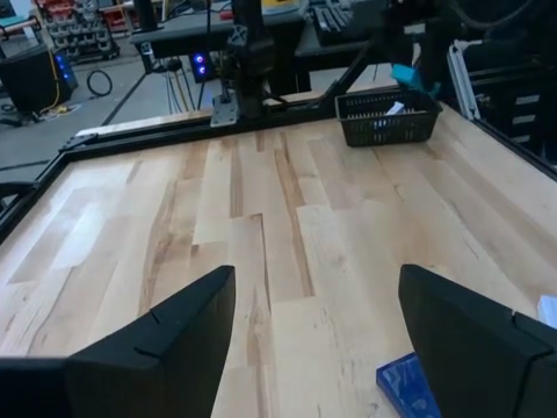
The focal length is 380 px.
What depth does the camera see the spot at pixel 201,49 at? 0.998m
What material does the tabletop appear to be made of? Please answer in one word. Wood
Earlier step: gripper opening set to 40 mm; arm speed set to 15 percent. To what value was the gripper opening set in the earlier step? 40 mm
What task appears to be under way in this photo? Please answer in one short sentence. The gripper may be approaching the blue object on the table to pick it up, although the photo alone does not confirm this.
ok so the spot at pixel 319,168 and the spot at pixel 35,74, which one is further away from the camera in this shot the spot at pixel 35,74
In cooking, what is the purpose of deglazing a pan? To loosen browned bits for a sauce
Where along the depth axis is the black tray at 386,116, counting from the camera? 0.560m
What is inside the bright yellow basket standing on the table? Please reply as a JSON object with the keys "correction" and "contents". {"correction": "The basket is black, not bright yellow.", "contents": "a small white item"}
